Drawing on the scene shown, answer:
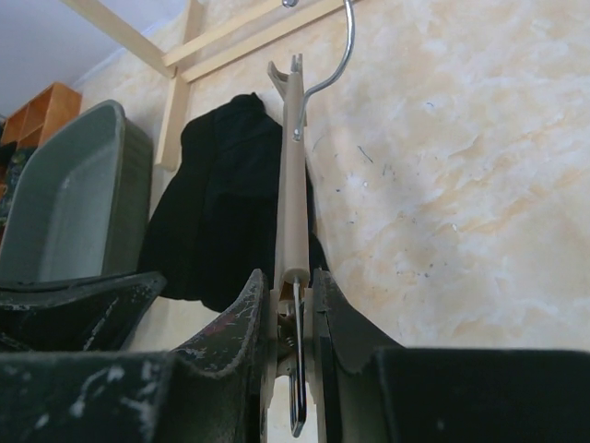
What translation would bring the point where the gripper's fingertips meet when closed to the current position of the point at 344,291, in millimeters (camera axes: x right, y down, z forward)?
(38, 34, 165)

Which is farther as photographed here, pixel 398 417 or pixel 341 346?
pixel 341 346

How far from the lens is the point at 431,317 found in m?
0.269

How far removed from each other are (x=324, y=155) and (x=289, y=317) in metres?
0.254

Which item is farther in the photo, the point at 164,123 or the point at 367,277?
the point at 164,123

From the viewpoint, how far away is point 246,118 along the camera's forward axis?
413mm

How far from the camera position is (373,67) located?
37.0 cm

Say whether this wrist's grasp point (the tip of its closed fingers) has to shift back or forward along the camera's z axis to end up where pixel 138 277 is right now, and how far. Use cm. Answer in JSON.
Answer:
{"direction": "forward", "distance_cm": 12.1}

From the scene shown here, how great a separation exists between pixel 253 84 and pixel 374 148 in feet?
0.640

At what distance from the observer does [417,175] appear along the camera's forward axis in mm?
309

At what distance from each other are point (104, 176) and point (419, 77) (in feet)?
1.512

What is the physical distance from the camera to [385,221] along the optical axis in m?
0.312

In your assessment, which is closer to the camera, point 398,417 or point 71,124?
point 398,417

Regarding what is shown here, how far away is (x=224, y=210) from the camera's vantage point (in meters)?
0.377

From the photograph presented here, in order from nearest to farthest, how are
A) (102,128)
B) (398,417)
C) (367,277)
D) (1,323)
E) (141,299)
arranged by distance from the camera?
(398,417), (1,323), (141,299), (367,277), (102,128)

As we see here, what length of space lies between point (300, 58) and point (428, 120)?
0.373ft

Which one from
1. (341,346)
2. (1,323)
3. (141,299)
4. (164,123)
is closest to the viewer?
(341,346)

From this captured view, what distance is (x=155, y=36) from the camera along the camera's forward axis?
25.55 inches

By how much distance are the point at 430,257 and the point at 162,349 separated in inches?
11.27

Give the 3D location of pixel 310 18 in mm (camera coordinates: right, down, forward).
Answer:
(17, -220, 431)

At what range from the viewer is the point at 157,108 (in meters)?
0.572

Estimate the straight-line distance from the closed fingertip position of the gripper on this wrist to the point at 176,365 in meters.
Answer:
0.113

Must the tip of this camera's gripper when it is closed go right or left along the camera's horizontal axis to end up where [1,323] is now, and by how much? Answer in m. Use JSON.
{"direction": "left", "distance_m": 0.150}

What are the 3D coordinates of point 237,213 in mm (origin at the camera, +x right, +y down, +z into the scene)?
(-53, -7, 372)

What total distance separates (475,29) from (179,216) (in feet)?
1.042

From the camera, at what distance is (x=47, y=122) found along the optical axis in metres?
0.662

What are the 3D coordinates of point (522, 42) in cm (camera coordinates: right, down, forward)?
(17.2, -13.5, 29.4)
